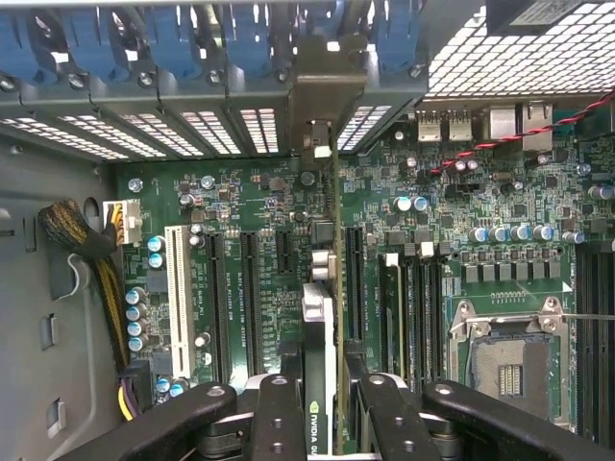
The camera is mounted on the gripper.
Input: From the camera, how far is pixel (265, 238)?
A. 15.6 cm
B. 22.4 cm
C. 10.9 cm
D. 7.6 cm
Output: B. 22.4 cm
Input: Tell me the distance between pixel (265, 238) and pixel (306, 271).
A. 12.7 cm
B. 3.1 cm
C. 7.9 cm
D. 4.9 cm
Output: B. 3.1 cm
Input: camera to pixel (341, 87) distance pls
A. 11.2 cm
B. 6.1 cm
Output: A. 11.2 cm
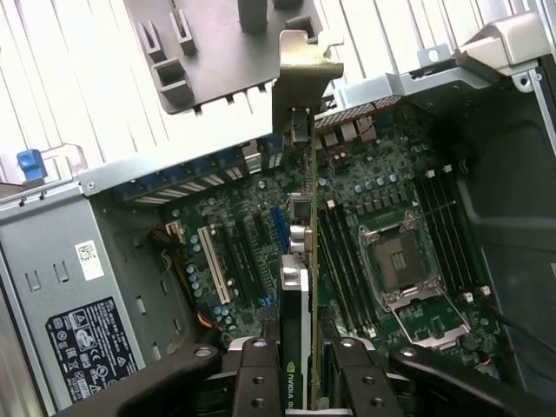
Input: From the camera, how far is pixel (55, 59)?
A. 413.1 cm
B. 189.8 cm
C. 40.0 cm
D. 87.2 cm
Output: C. 40.0 cm
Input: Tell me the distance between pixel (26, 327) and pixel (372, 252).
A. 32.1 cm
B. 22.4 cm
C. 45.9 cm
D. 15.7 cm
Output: A. 32.1 cm
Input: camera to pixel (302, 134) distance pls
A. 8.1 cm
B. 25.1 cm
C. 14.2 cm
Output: C. 14.2 cm
